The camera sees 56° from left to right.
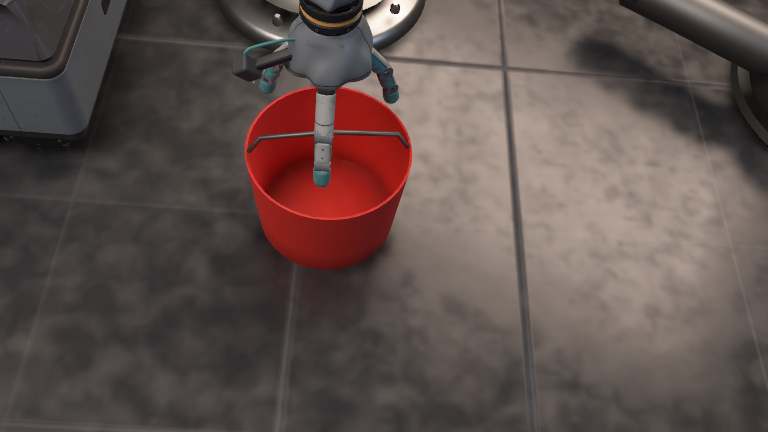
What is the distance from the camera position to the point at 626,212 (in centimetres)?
103.1

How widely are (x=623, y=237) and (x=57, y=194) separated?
2.526 ft

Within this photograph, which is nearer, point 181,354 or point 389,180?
point 181,354

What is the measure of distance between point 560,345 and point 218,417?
425 millimetres

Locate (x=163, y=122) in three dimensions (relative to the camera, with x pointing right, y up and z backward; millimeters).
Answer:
(-317, 134, -1043)

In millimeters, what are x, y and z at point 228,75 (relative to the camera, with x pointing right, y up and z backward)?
(-236, 213, -1101)

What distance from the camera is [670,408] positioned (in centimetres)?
88.3

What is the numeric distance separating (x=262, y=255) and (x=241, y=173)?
0.134 m

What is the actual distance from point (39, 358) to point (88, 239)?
0.163 metres

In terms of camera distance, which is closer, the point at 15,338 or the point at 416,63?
the point at 15,338

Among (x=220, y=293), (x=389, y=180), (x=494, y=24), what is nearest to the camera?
(x=220, y=293)

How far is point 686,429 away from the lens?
870 mm

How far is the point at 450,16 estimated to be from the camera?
121.1cm

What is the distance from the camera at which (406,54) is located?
115.6 centimetres

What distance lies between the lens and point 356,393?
85.8 centimetres

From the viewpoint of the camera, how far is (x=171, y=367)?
0.855 metres

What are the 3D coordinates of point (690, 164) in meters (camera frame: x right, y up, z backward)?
(0.459, 0.077, -1.088)

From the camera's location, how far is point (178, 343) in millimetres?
872

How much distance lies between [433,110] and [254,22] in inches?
12.25

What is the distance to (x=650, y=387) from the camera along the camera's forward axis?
2.935 feet

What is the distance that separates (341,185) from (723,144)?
594mm

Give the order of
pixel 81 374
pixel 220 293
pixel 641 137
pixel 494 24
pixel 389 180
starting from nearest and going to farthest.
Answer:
pixel 81 374, pixel 220 293, pixel 389 180, pixel 641 137, pixel 494 24
